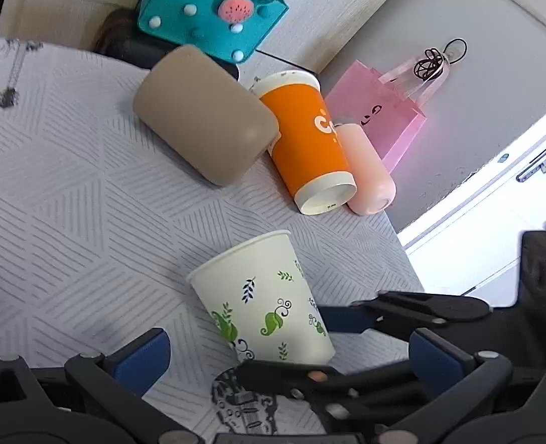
Which is nearest the camera out of the spot at (397,214) and the spot at (85,125)? Reply in plain English. -> The spot at (85,125) is nearer the lens.
Can you tell how far the spot at (461,84) is from the camera? Reply in plain English. -> It's about 857 mm away.
Can you tell me whether the spot at (341,101) or the spot at (185,299) is closer to the camera? Reply in plain English. -> The spot at (185,299) is the nearer one.
Checking: how far is the spot at (298,358) from my camera right now? Reply in plain English. -> The spot at (298,358) sits about 190 mm away.
Measure the straight-line distance from the spot at (85,125) to the spot at (298,358). Reply in plain English. -> Straight line: 225 mm.
